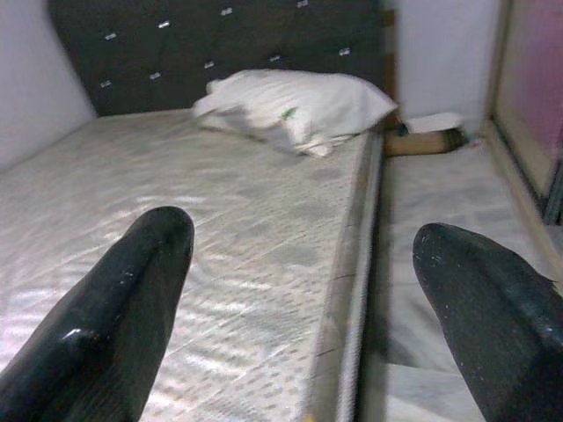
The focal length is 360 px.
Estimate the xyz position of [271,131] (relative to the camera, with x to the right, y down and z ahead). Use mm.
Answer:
(-39, -225, 1026)

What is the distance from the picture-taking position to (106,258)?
72 millimetres

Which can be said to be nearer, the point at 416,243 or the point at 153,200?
the point at 416,243

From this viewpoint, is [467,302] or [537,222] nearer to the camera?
[467,302]

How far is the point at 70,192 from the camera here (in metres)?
1.03

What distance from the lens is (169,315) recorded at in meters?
0.09

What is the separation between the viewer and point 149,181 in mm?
1004

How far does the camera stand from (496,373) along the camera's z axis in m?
0.07

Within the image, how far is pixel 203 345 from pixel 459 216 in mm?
999

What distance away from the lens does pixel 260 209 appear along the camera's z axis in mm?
802

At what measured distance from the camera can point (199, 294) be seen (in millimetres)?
621

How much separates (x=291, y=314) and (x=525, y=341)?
0.51 meters

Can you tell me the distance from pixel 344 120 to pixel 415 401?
721 millimetres

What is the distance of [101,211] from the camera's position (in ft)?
3.00

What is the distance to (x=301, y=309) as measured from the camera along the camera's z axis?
55.8 centimetres

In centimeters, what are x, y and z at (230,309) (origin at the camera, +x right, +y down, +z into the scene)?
(-8.8, 16.2, 58.0)

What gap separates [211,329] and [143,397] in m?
0.51

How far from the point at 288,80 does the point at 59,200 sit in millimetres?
754

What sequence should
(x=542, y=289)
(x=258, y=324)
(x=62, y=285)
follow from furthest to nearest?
(x=62, y=285)
(x=258, y=324)
(x=542, y=289)

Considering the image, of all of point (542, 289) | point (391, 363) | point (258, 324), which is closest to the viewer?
point (542, 289)

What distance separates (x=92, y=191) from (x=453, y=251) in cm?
110.9

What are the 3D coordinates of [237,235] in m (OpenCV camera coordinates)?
(-0.097, 0.052, 0.740)

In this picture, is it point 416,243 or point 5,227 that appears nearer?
point 416,243
